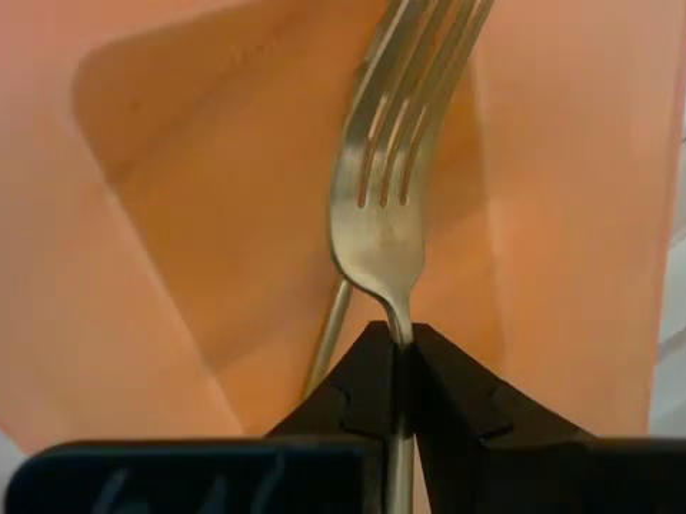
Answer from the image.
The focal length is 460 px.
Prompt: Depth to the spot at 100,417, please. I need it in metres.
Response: Roughly 0.170 m from the viewpoint.

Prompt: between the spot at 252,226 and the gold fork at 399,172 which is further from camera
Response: That's the spot at 252,226.

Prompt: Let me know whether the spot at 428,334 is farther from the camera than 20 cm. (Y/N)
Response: N

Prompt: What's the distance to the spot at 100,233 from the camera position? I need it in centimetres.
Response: I'd say 13.7 cm.

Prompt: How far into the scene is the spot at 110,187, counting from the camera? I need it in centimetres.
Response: Close to 13.1 cm.

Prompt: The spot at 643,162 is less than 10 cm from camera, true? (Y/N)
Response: N

